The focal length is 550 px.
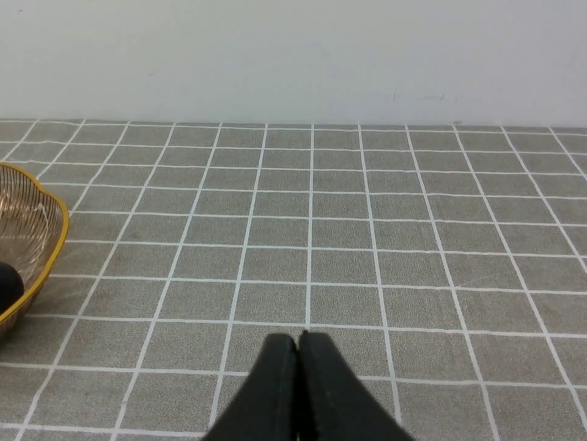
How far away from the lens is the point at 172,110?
0.52 metres

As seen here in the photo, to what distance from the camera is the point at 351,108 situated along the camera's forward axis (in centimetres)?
50.5

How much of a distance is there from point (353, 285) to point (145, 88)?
0.30 meters

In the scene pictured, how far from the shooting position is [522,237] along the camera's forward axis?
364 millimetres

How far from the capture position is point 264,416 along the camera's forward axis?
0.08 metres

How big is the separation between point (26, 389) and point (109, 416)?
0.05 m

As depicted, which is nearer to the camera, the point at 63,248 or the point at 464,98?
the point at 63,248

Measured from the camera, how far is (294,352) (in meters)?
0.10

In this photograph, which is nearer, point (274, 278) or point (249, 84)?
point (274, 278)

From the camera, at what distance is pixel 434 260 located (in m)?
0.35

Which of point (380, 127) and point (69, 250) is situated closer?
point (69, 250)

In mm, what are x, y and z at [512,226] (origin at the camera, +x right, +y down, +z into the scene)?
(145, 4, 374)

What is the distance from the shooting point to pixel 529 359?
0.28 metres

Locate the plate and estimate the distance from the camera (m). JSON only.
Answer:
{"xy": [54, 208], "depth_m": 0.382}

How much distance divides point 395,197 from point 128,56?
26.9 centimetres

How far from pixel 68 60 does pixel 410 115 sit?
0.31 m

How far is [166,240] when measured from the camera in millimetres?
368

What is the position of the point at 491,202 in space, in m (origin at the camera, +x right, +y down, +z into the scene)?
(0.140, -0.013, 0.399)
